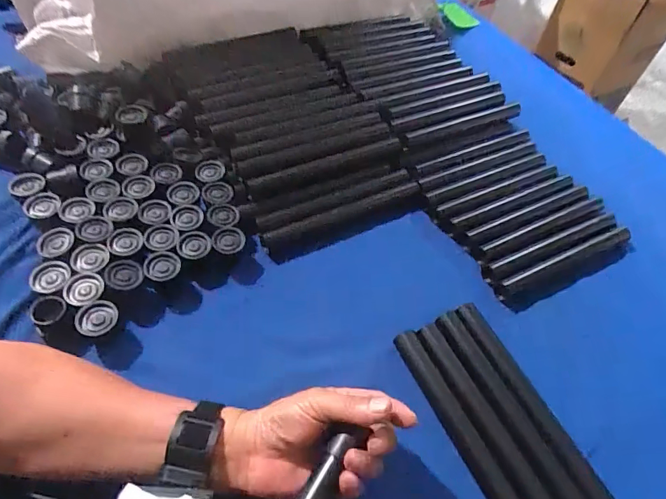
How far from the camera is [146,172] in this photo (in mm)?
514

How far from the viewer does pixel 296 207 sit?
0.53 metres

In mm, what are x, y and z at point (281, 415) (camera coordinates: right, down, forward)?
(-40, 128, 339)

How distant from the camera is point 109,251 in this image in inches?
17.51

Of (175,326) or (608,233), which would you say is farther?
(608,233)

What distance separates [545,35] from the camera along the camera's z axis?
1.83 m

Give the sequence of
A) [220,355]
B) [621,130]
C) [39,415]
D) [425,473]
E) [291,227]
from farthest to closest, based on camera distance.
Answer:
[621,130], [291,227], [220,355], [425,473], [39,415]

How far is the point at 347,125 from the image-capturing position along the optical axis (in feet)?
1.99

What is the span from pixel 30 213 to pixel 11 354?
0.607 feet

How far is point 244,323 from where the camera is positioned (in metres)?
0.46

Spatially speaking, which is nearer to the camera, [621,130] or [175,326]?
[175,326]

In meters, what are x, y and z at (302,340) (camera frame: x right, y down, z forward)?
(-0.031, 0.094, 0.456)

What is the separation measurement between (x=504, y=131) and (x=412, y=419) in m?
0.53

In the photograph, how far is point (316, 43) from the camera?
70.6 cm

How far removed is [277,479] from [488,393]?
22.0 centimetres

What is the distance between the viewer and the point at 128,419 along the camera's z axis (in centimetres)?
34.0

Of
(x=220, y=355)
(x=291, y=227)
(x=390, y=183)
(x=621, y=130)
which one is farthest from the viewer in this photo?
(x=621, y=130)

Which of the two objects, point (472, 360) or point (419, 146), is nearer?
point (472, 360)

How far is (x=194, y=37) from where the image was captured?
62.5 centimetres

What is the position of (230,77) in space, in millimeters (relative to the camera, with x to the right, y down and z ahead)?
(-146, -244, 623)

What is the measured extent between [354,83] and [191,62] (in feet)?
0.80

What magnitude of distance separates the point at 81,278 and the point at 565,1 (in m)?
1.95

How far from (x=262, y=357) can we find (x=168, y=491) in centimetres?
15.3
